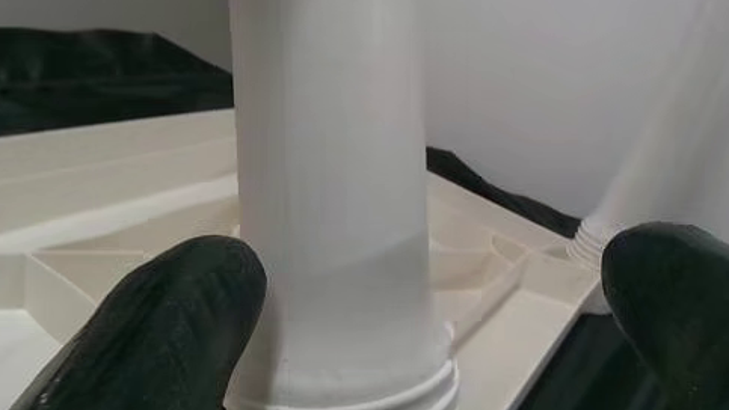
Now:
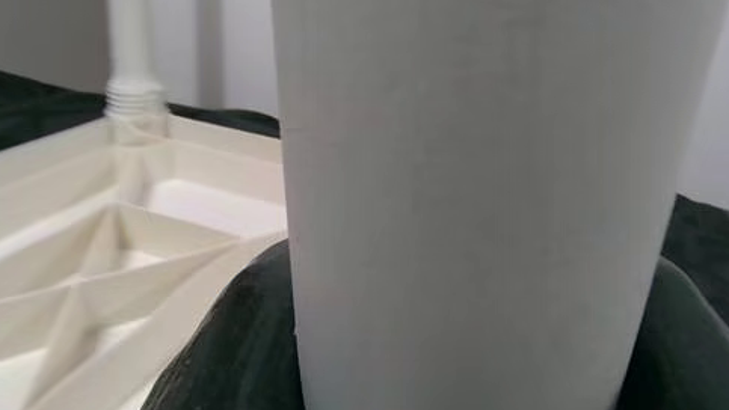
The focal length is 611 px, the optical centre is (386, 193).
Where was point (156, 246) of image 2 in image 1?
hidden
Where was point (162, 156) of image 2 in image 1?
hidden
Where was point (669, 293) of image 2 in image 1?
on the gripper
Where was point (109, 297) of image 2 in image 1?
hidden
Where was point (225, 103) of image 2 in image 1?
hidden
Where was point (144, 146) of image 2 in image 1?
hidden
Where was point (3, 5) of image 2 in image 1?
out of view
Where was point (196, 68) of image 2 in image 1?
hidden
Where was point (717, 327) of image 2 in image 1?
on the gripper
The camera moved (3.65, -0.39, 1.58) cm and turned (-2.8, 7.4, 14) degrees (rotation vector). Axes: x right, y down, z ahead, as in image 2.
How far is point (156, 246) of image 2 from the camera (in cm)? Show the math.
Match in image 1: hidden, so can't triangulate
Estimated depth ≈ 37.8 cm
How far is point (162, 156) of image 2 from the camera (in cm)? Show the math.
Match in image 1: hidden, so can't triangulate
Estimated depth ≈ 50.9 cm
